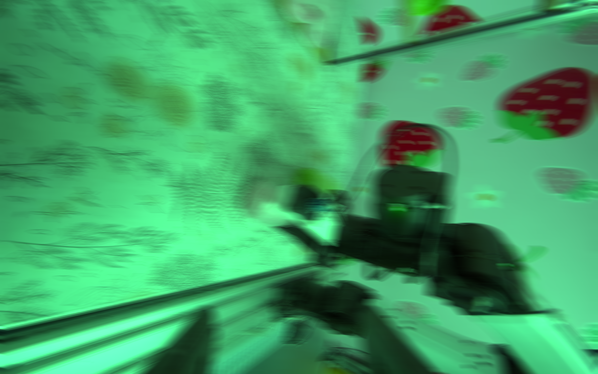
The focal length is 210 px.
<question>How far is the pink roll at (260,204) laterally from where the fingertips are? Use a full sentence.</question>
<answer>Relative to the jaws, the side-to-side position of the pink roll at (260,204) is 0.042 m to the left.</answer>
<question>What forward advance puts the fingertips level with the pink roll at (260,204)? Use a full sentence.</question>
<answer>The gripper's remaining advance to be level with the pink roll at (260,204) is 0.183 m.</answer>
